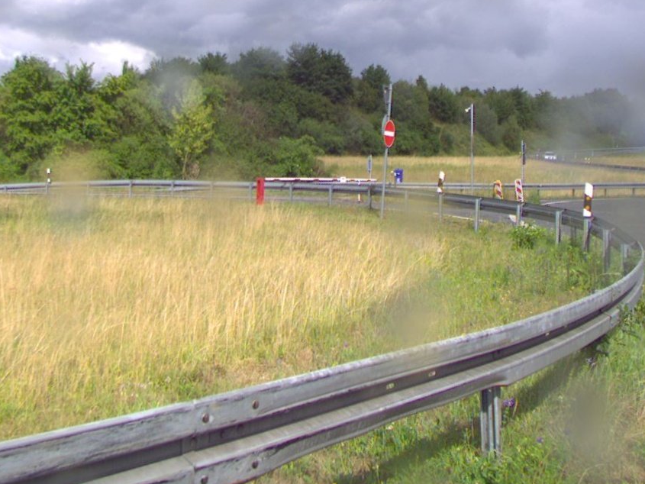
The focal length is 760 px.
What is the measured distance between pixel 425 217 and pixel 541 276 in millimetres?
10807

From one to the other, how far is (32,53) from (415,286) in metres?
54.5

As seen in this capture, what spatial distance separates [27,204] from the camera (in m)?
29.0

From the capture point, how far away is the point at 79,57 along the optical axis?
5046 cm

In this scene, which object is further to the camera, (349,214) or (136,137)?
(136,137)

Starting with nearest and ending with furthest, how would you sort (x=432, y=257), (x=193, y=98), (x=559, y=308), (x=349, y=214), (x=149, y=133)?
(x=559, y=308)
(x=432, y=257)
(x=349, y=214)
(x=193, y=98)
(x=149, y=133)

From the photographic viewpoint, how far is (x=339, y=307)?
28.9ft

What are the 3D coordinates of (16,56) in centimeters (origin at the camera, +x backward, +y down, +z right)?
(-5726, -1401, -2415)

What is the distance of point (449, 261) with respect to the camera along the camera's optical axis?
12.2 m

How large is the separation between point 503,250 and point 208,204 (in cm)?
1295

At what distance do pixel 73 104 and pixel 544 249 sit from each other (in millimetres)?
42420

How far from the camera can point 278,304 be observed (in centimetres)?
921

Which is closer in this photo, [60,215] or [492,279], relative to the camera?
[492,279]

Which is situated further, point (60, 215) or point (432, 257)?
point (60, 215)

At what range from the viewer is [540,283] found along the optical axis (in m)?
10.8

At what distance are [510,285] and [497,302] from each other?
1401 millimetres

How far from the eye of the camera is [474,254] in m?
14.9

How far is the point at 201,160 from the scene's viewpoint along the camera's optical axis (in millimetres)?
51162

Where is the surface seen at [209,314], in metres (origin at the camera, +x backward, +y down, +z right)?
(-8.84, 0.81, -1.33)

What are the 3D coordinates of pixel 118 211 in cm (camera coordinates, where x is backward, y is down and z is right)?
(-2576, -103, -706)

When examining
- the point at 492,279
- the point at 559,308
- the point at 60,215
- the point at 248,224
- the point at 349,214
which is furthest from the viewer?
the point at 60,215

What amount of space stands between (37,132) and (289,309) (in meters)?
47.1

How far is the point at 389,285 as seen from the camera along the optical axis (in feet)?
33.0
